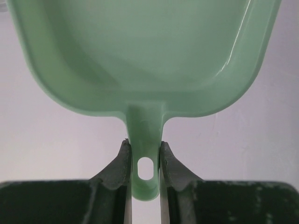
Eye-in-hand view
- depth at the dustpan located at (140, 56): 13.0 cm
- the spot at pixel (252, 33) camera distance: 11.7 cm
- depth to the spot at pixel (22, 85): 43.0 cm
